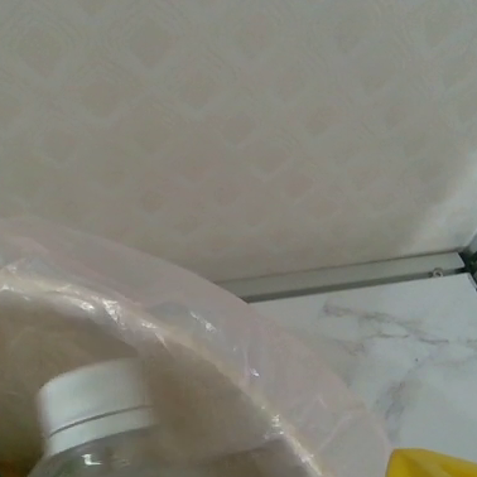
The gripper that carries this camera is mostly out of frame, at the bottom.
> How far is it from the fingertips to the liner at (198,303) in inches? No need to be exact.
Close to 3 inches.
